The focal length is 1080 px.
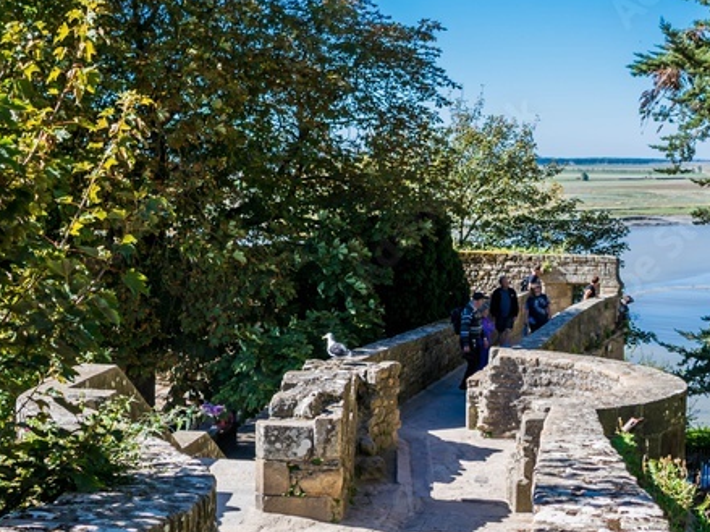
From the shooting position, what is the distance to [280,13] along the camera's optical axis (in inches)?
679

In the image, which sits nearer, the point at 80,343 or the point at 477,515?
the point at 80,343

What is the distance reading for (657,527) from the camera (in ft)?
16.7

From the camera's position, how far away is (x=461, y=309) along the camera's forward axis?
21.1 m

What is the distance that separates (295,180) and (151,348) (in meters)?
3.76

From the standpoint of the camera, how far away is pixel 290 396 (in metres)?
10.4

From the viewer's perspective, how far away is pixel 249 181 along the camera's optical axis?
17.0 meters

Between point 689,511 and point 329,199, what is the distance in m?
9.93

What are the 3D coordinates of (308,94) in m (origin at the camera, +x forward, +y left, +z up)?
(17.18, 0.76, 2.74)

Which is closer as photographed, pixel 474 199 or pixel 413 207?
pixel 413 207

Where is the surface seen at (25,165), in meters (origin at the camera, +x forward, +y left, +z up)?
(4.63, 1.45, 0.44)

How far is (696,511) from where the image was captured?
993 cm

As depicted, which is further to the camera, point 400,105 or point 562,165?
point 562,165

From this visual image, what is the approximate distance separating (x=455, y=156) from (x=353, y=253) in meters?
10.2

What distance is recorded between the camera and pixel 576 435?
7905 millimetres

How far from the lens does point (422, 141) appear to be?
19490 millimetres

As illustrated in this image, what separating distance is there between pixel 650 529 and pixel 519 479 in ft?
17.3

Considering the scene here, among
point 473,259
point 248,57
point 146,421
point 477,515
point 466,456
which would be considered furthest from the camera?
point 473,259

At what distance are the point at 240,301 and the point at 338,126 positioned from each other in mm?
4117

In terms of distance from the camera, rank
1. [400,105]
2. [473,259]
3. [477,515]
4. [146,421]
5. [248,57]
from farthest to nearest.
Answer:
[473,259] → [400,105] → [248,57] → [477,515] → [146,421]

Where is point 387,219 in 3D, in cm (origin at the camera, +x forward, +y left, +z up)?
(1818, -52, 79)

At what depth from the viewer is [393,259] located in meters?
20.0

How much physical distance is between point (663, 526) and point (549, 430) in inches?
120
